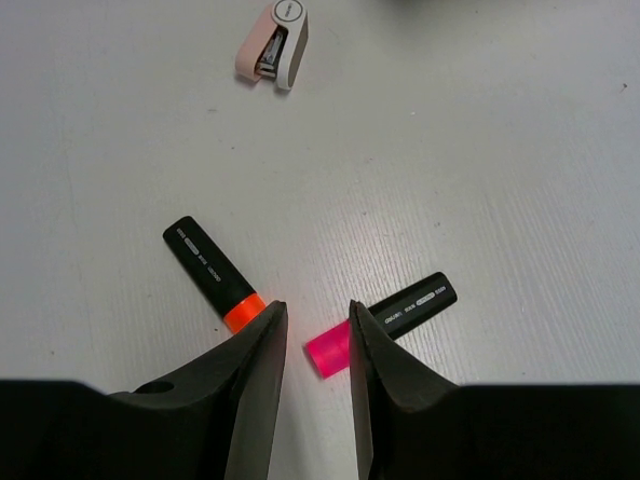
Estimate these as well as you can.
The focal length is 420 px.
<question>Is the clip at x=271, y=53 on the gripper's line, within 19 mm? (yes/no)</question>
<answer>No</answer>
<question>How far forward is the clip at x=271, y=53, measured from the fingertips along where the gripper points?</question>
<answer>234 mm</answer>
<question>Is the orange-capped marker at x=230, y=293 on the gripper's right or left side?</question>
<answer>Left</answer>
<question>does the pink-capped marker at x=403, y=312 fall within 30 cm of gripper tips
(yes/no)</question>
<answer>Yes</answer>
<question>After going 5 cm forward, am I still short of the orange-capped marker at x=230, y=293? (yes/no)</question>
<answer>Yes</answer>
